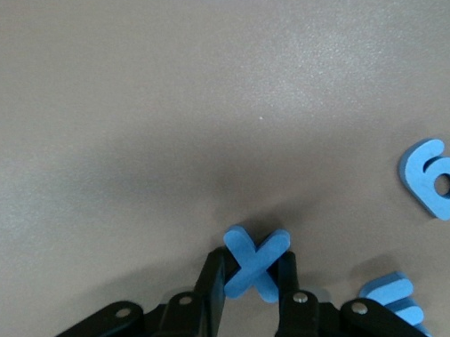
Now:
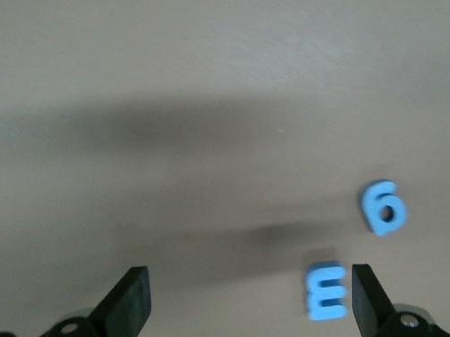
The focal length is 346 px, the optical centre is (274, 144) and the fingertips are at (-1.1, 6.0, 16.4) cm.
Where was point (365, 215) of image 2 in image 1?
[417, 196]
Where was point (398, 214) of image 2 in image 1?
out of view
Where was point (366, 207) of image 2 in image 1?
[415, 184]
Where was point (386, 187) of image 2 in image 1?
[432, 148]
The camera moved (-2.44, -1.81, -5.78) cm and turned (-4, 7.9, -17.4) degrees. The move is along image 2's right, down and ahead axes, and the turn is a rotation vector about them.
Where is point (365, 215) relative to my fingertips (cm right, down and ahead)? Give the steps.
Same point in image 1: (417, 196)
Lens distortion: small
With the camera's turn undone = (417, 196) rotated by (4, -7.9, 17.4) degrees = (346, 201)
Disparity in x = 346 − 365 = -19 px
Pixels from centre = 346 − 274 = 72 px
Depth = (focal length × move right − pixels from centre × move ahead) / disparity = (346 × (-2.44) − 72 × (-5.78)) / (-19) = (-844.24 − (-416.16)) / (-19) = -428.08 / (-19) = 22.5 cm
Right of the camera = (x − centre x) × depth / focal length = (365 − 274) × 22.5 / 346 = 5.9 cm
Down from the camera = (y − centre y) × depth / focal length = (215 − 144) × 22.5 / 346 = 4.6 cm
Offset = (right, down, depth) − fingertips = (5.9, 4.6, 22.5) − (-1.1, 6.0, 16.4) = (7.0, -1.4, 6.1) cm
If I closed now, would that point be between the fingertips? no
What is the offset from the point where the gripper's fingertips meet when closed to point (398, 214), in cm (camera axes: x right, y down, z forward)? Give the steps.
Same point in image 1: out of view, so can't triangulate
Depth ≈ 21.6 cm
Right of the camera = (x − centre x) × depth / focal length = (398 − 274) × 21.6 / 346 = 7.7 cm
Down from the camera = (y − centre y) × depth / focal length = (214 − 144) × 21.6 / 346 = 4.4 cm
Offset = (right, down, depth) − fingertips = (7.7, 4.4, 21.6) − (-1.1, 6.0, 16.4) = (8.8, -1.6, 5.2) cm
If I closed now, would that point be between the fingertips? no
